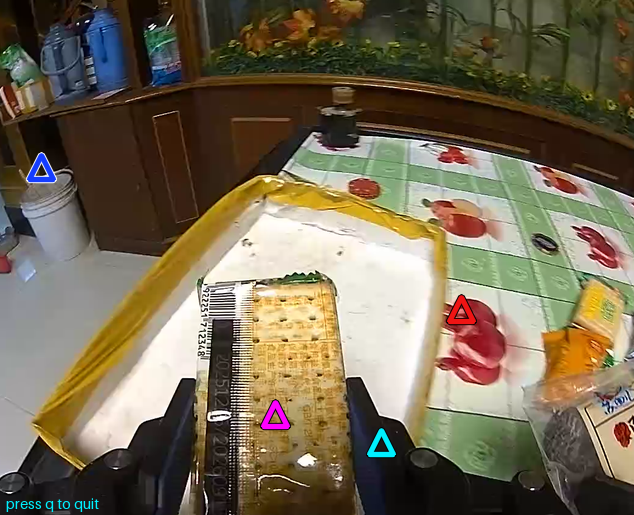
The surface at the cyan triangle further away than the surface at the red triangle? No
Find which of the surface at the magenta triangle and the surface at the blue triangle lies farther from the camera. The surface at the blue triangle
